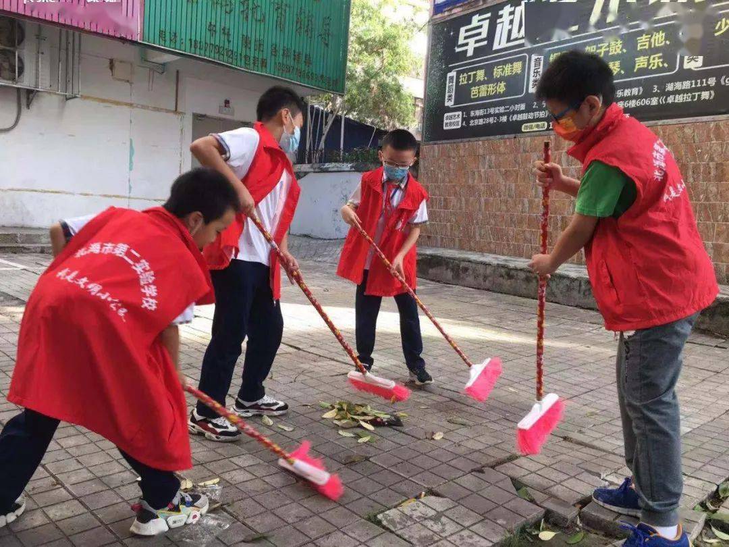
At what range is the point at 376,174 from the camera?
14.1 feet

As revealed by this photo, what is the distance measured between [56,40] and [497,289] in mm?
8452

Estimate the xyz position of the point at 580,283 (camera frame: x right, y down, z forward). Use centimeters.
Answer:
(265, 13, 764)

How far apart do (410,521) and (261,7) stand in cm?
1133

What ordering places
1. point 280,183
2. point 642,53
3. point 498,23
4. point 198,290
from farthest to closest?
1. point 498,23
2. point 642,53
3. point 280,183
4. point 198,290

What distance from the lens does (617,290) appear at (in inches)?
91.9

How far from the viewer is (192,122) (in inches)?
506

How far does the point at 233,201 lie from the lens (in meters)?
2.27

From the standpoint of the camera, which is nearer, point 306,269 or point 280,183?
point 280,183

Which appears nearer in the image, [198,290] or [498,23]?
[198,290]

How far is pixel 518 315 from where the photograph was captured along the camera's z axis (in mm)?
7180

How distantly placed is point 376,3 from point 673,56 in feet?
31.6

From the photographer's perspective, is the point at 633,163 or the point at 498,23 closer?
the point at 633,163

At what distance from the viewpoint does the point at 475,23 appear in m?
9.91

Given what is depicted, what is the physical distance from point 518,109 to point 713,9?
2.81 m

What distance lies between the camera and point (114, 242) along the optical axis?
202 centimetres

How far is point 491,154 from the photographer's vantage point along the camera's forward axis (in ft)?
31.5

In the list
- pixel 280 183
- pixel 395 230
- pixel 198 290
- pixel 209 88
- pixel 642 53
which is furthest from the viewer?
pixel 209 88

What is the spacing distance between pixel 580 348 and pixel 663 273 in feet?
11.9

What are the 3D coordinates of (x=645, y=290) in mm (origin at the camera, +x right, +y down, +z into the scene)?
(1019, 60, 2254)

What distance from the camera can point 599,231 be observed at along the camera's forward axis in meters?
2.40

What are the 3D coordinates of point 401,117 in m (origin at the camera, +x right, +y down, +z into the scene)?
(0.96, -4.06, 16.16)

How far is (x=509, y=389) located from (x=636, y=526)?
1.94 m
